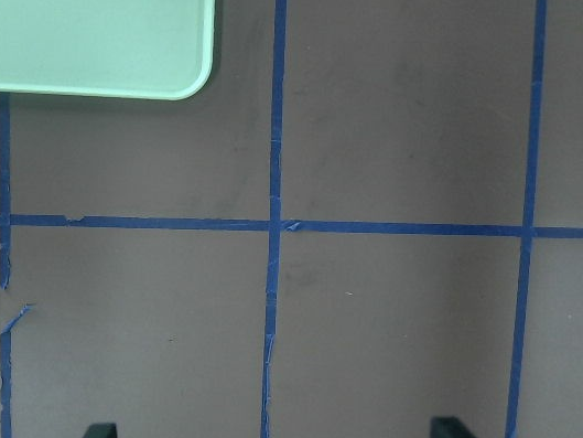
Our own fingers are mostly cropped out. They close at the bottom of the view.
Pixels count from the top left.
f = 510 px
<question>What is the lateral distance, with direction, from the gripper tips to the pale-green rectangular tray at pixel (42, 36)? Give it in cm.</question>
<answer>left by 17.9 cm</answer>
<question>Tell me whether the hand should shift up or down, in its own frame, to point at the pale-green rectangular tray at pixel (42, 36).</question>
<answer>up</answer>
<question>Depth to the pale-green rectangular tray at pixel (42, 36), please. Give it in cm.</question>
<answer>about 44.2 cm</answer>
